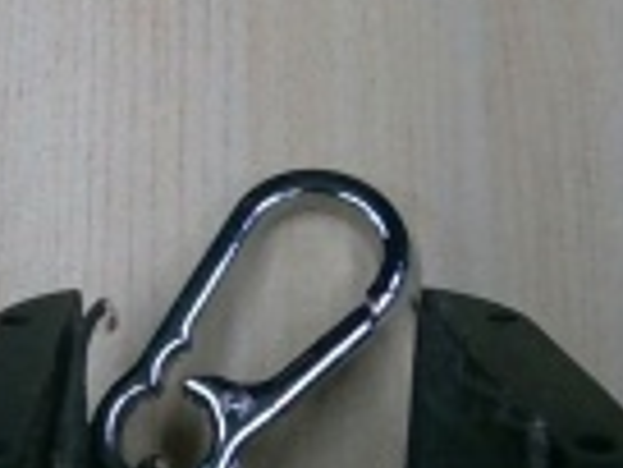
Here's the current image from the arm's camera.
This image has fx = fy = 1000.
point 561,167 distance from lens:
0.126 meters
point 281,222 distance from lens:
0.124 meters
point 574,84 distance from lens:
0.129 meters
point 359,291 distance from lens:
0.122 meters
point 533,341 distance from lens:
0.087 meters
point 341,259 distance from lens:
0.123 meters
